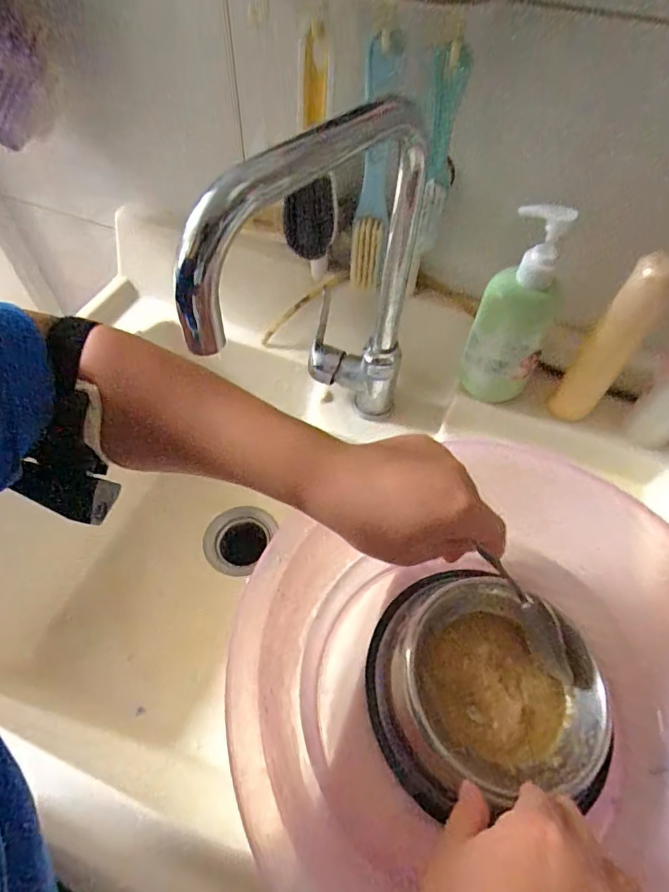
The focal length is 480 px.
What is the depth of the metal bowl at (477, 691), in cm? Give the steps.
Opposite edges: (495, 572), (495, 817)
Actual size across the line of sight ≈ 16.7 cm
Apparent size = 817 − 572 = 245 px
Depth = focal length × actual size ÷ apparent size = 480 × 16.7 ÷ 245 = 32.7 cm
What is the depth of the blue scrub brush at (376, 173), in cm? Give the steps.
Opposite edges: (388, 30), (363, 289)
Actual size across the line of sight ≈ 23.9 cm
Apparent size = √((388 − 363)² + (289 − 30)²) = 260 px
Depth = focal length × actual size ÷ apparent size = 480 × 23.9 ÷ 260 = 44.1 cm
